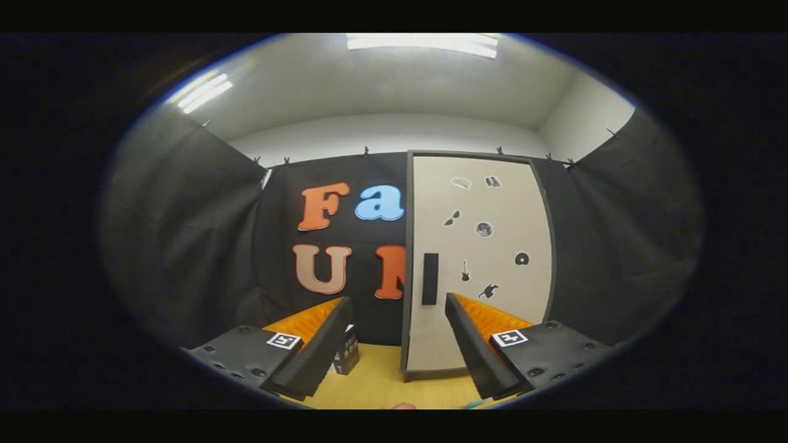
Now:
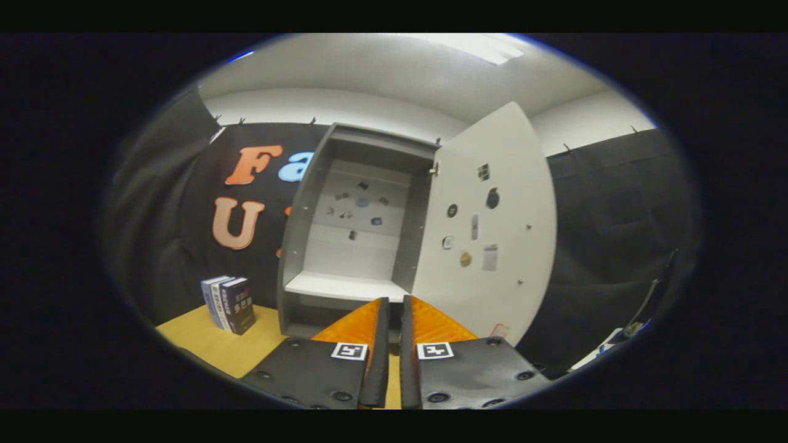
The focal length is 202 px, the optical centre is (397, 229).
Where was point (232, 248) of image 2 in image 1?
[324, 293]
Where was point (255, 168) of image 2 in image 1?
[326, 211]
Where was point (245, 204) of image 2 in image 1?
[328, 249]
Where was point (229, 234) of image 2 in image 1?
[318, 280]
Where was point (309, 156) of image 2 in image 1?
[382, 190]
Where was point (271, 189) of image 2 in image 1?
[352, 230]
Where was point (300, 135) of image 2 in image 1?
[361, 168]
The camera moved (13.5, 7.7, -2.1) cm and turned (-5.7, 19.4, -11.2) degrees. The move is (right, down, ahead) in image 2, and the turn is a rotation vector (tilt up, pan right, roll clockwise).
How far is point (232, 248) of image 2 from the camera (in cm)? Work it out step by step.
Match in image 1: (324, 293)
Lens distortion: too large to triangulate
Depth by eye ≈ 77.5 cm
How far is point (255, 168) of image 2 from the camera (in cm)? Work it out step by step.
Match in image 1: (326, 211)
Lens distortion: too large to triangulate
Depth by eye ≈ 89.3 cm
